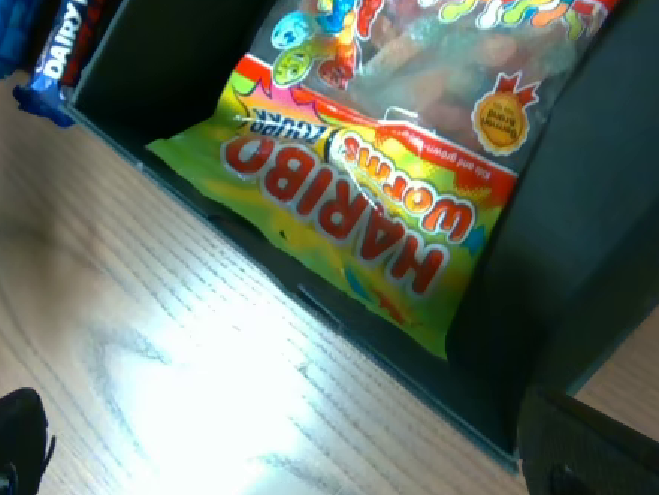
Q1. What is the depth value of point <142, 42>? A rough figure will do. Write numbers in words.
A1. Nineteen centimetres.

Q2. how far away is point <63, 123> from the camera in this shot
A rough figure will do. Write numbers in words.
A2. Twenty-six centimetres.

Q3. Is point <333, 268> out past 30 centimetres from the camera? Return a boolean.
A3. False

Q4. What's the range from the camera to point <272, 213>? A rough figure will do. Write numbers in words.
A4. Twenty centimetres.

